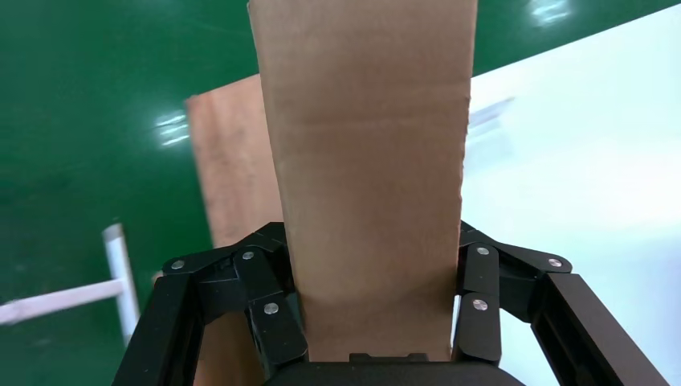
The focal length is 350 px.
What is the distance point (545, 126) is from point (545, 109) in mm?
31

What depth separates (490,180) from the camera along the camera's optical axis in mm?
667

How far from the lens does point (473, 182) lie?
67.1cm

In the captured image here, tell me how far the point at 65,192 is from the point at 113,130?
19.8cm

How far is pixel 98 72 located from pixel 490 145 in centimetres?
87.9

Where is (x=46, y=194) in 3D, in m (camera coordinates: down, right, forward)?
(-0.007, -0.713, 0.838)

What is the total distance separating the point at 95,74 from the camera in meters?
0.803

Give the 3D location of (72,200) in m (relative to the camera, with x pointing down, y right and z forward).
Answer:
(0.008, -0.645, 0.831)

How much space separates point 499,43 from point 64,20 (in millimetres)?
962

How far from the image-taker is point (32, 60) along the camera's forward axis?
32.38 inches

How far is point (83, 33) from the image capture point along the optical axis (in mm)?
802

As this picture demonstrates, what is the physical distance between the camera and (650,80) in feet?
2.034

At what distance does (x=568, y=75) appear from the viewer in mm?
639

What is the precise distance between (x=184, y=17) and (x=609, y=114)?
883mm

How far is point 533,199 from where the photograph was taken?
2.154 ft

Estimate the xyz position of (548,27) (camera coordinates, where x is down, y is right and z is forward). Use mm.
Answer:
(-313, 382, 640)

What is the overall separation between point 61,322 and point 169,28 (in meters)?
0.762

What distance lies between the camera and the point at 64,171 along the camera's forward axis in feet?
2.718
